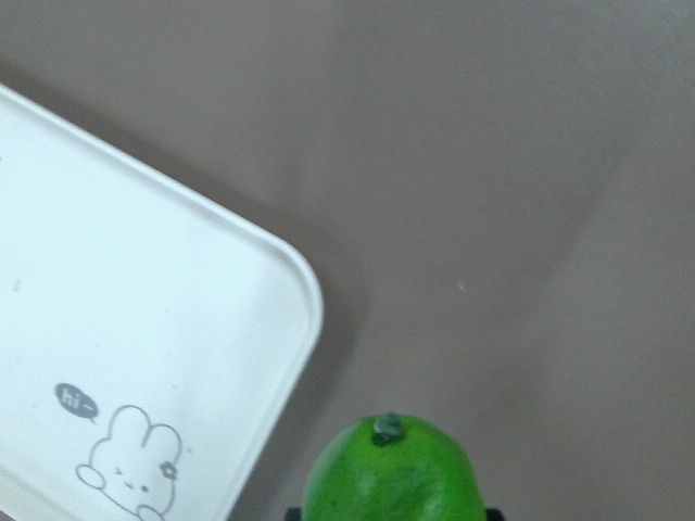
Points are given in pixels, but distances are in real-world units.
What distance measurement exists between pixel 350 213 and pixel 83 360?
17.3cm

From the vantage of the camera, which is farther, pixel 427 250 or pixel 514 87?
pixel 427 250

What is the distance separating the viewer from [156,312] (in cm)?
25.9

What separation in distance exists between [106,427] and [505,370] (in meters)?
0.219

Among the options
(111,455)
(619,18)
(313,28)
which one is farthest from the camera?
(111,455)

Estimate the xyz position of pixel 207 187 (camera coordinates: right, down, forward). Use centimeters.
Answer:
(-6.7, -3.4, 24.1)

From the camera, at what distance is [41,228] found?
0.265 metres

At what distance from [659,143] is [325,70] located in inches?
5.47

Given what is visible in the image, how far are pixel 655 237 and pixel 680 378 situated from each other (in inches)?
2.49

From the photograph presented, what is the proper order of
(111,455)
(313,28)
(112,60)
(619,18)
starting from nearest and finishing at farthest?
(619,18) → (313,28) → (112,60) → (111,455)

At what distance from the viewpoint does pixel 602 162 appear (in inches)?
7.93

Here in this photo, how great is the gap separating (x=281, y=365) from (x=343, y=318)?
0.040 metres

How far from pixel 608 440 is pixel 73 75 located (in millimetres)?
307

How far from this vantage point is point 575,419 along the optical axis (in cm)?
22.7

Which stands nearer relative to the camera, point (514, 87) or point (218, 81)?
point (514, 87)

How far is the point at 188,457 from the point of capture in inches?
10.72

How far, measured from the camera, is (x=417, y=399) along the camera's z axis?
24.0 centimetres

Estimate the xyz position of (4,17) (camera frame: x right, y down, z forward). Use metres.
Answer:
(-0.171, -0.121, 0.249)

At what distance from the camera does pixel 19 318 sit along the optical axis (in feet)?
0.924

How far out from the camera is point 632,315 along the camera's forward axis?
212 mm

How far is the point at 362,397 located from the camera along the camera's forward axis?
0.806ft

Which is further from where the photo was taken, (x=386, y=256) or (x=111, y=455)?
(x=111, y=455)

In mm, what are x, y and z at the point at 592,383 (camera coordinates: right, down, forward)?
(108, 56, 222)
